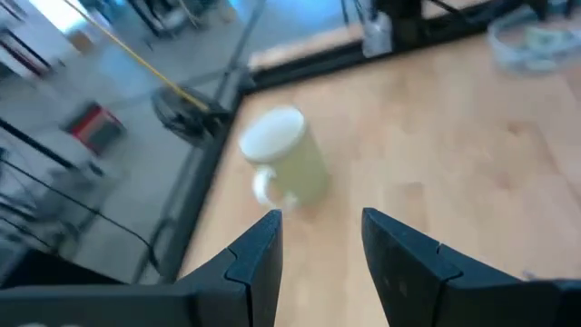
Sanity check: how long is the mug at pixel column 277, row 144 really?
It's about 131 mm long.
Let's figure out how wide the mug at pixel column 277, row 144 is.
Around 80 mm across.
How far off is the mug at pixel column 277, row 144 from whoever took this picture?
Somewhere near 345 mm.
